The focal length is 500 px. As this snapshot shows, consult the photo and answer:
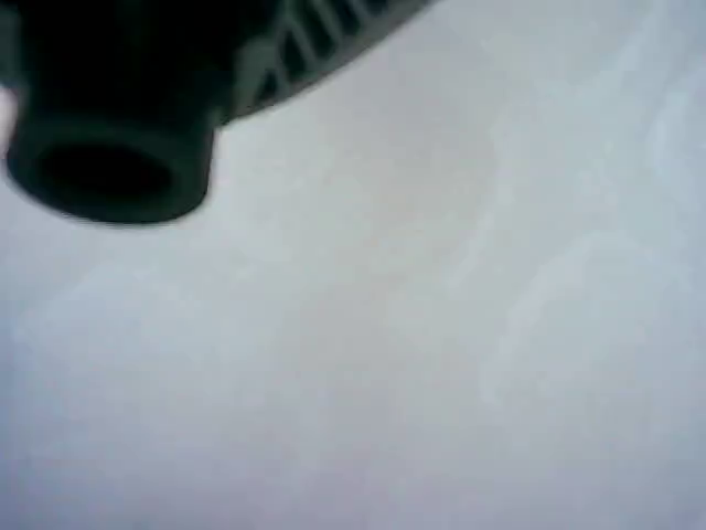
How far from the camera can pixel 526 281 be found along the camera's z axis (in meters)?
0.217

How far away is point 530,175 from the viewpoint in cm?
20.4

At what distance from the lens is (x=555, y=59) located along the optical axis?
191mm

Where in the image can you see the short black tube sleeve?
(111,176)

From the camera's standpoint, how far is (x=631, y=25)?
0.187 meters

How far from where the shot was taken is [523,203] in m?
0.207

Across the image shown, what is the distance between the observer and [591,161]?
0.662 feet

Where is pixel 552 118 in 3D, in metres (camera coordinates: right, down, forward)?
(0.074, -0.058, 0.197)

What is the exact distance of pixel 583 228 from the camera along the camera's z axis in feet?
0.689

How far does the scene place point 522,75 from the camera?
193 millimetres
